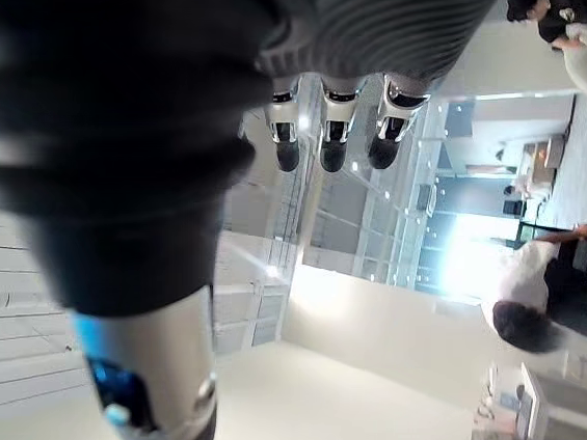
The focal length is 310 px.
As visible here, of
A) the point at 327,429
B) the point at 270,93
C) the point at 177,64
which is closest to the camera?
the point at 177,64

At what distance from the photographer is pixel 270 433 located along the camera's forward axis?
1409 millimetres

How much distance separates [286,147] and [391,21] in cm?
11.2

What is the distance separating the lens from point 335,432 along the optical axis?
1.506 meters

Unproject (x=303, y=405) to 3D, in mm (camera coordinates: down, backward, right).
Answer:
(1022, -1693, 58)

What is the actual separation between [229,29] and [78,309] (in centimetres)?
5.8

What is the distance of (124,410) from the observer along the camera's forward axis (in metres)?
0.064

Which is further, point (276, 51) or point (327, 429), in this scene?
point (327, 429)

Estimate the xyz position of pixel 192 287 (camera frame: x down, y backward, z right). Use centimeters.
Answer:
(1.4, -6.6, -2.1)

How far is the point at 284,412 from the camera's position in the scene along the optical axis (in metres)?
1.592

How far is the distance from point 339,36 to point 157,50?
47 millimetres

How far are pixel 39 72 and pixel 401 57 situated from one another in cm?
7.9

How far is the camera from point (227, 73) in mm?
54

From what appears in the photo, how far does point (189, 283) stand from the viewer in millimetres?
64

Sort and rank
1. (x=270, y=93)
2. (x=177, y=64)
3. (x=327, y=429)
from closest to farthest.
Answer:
(x=177, y=64)
(x=270, y=93)
(x=327, y=429)

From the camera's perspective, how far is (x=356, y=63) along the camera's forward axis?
8.6 cm

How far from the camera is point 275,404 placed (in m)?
1.644

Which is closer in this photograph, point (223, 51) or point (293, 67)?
point (223, 51)

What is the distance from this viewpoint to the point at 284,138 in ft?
0.574

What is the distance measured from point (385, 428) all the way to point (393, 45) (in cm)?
197.2

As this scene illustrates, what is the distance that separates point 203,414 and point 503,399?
2.335 meters

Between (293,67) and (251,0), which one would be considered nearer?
(251,0)

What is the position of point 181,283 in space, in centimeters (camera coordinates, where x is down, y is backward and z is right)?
(1.3, -6.3, -2.3)
